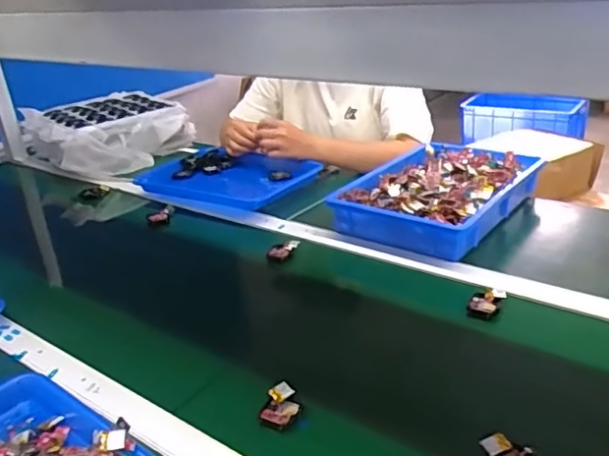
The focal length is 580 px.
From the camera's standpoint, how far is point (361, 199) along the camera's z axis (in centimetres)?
93.5

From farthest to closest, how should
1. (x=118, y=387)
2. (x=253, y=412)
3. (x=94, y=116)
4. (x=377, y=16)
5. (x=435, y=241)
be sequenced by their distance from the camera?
(x=94, y=116)
(x=435, y=241)
(x=118, y=387)
(x=253, y=412)
(x=377, y=16)

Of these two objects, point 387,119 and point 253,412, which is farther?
point 387,119

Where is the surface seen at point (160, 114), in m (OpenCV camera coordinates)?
(-0.333, -0.263, 1.341)

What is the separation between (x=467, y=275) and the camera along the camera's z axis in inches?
31.59

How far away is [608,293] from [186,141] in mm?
985

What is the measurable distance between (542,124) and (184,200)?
6.267 ft

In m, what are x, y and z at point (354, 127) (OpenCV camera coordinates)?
(0.108, -0.219, 1.260)

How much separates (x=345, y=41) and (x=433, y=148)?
0.708 m

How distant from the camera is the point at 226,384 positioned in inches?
23.91

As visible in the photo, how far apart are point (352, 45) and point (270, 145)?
2.660ft

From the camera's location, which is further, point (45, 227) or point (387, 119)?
point (45, 227)

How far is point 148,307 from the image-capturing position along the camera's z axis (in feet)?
6.277

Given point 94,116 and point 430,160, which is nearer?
point 430,160

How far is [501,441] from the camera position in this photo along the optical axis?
0.520 metres

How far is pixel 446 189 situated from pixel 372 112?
1.248 ft

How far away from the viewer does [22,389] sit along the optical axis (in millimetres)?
628

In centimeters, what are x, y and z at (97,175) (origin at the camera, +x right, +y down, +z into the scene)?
(-45.6, -11.6, 127.7)

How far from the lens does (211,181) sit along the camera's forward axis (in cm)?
120.5

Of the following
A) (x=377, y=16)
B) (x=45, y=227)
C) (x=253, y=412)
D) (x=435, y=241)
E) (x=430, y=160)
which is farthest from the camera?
(x=45, y=227)

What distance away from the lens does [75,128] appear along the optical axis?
1299mm

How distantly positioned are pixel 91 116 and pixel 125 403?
2.893 feet

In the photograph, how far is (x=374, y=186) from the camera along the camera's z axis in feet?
3.230
